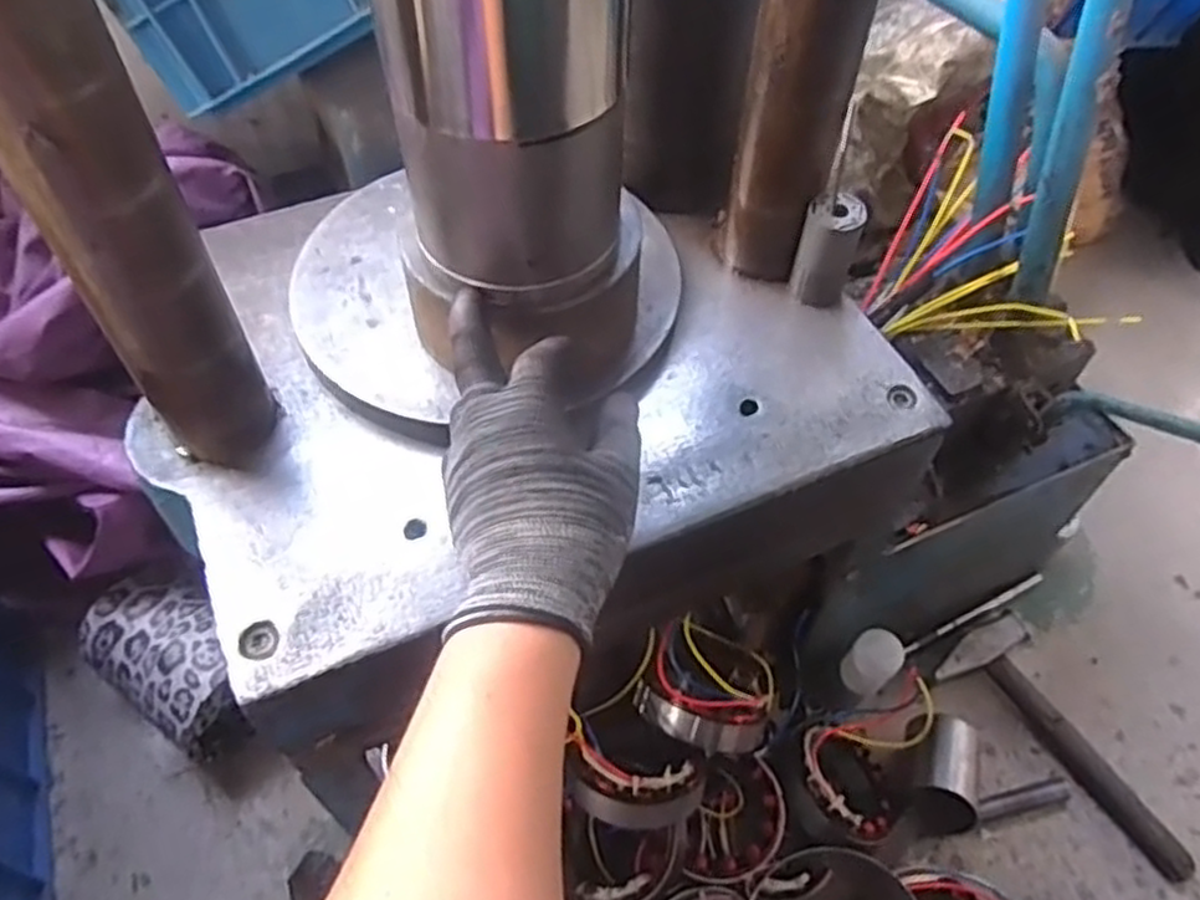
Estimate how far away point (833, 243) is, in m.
0.586
